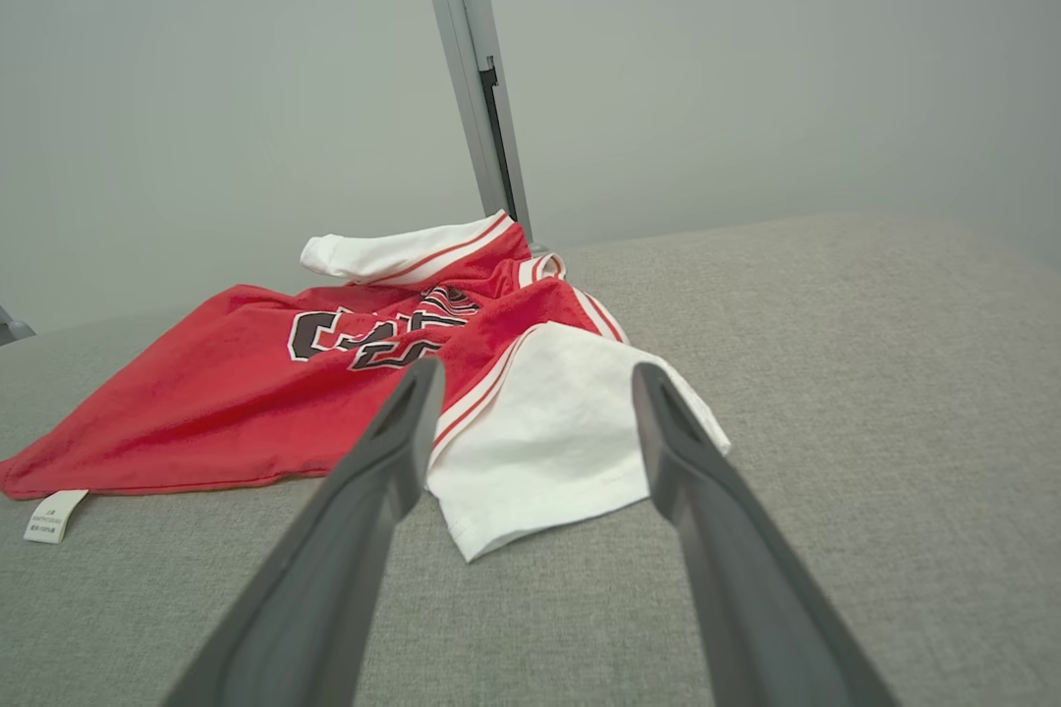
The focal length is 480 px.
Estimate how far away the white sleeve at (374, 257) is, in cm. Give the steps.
True size ~ 13.6 cm
Edge pixels: (305, 267), (491, 242)
Apparent size = sqrt((491 - 305)**2 + (267 - 242)**2) = 188 px
Depth = focal length * true size / apparent size = 480 * 13.6 / 188 = 34.7 cm
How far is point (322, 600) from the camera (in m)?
0.058
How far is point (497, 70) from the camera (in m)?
0.600
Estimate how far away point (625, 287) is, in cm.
35.5
